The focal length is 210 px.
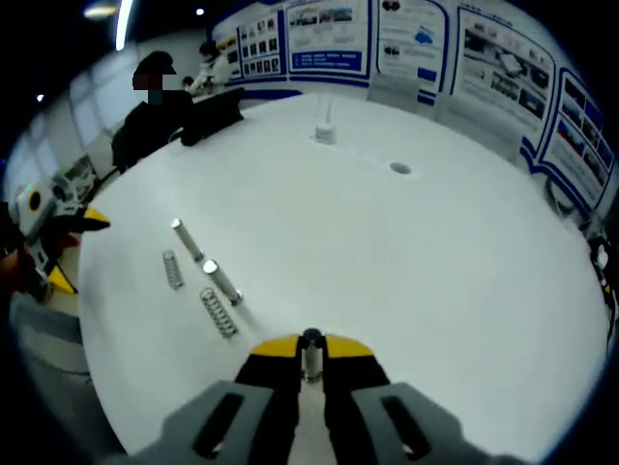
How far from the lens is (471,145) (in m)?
0.50

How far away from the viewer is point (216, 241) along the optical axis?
227mm

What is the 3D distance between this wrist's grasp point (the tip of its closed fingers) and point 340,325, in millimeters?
44

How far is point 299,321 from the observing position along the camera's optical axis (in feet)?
0.55

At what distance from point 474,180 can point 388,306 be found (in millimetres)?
378

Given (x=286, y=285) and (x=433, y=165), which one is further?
(x=433, y=165)

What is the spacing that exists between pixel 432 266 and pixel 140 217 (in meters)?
0.46

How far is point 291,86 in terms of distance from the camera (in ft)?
7.31

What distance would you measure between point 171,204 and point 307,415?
13.74 inches

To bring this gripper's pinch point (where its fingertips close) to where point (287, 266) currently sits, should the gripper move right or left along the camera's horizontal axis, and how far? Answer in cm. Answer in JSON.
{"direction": "left", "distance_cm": 3.0}

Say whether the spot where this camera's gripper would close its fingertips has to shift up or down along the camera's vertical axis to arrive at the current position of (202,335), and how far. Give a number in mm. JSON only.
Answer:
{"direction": "down", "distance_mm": 27}

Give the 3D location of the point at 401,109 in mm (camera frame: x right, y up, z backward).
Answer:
(755, 1101, -1354)

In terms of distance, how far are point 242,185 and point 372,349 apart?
285 mm

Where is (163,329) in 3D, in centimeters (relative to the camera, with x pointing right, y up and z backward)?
(-15.2, -9.2, -15.2)

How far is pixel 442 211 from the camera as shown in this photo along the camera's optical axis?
25.8 cm

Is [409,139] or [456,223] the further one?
[409,139]

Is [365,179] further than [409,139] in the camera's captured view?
No

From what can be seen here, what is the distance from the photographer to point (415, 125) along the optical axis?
0.55 metres

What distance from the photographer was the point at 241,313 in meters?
0.17

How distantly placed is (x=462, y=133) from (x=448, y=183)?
0.56 metres

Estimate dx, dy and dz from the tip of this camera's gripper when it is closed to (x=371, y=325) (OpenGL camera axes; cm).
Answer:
(4.7, -1.3, -3.6)

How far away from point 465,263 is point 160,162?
0.69m

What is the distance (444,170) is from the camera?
0.34m

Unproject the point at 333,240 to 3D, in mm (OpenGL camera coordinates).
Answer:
(22, -1, -225)

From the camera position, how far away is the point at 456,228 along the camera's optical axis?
236mm

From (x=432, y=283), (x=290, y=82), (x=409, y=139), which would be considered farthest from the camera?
(x=290, y=82)

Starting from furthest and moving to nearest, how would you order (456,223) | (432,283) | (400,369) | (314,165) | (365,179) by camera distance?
1. (314,165)
2. (365,179)
3. (456,223)
4. (432,283)
5. (400,369)
